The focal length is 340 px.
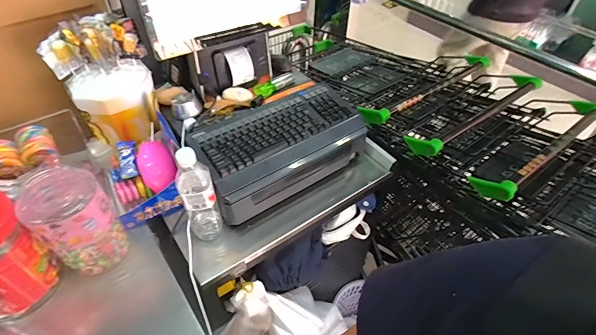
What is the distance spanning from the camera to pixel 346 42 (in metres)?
1.576

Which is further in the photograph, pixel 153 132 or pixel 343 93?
pixel 343 93

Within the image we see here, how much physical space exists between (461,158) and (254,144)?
0.547m

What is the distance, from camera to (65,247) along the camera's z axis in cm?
61.4

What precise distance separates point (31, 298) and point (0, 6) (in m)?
0.565

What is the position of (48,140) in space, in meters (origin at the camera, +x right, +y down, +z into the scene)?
(-0.539, -0.058, 0.743)

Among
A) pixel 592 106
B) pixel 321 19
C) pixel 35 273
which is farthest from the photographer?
pixel 321 19

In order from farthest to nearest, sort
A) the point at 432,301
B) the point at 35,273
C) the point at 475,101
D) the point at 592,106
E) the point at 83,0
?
the point at 475,101
the point at 592,106
the point at 83,0
the point at 35,273
the point at 432,301

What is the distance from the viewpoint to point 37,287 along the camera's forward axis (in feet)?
2.087

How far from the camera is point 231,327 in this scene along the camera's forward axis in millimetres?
821

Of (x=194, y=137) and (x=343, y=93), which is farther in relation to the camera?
(x=343, y=93)

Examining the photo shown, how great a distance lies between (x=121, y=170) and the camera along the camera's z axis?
72.5cm

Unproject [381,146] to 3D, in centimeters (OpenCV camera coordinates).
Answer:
(22.5, -5.6, 93.0)

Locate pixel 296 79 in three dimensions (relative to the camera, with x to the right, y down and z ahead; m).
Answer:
(-0.004, -0.250, 0.978)

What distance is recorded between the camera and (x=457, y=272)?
0.710 feet

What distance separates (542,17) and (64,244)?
2.875 m

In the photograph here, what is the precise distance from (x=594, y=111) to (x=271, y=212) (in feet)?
2.950

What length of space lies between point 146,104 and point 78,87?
13.5 centimetres

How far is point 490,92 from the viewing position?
1.122 metres

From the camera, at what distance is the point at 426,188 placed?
0.979 metres

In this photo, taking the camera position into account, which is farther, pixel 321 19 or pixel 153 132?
pixel 321 19

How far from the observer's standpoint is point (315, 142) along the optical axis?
81.9 cm

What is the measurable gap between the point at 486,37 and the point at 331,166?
2.624 ft
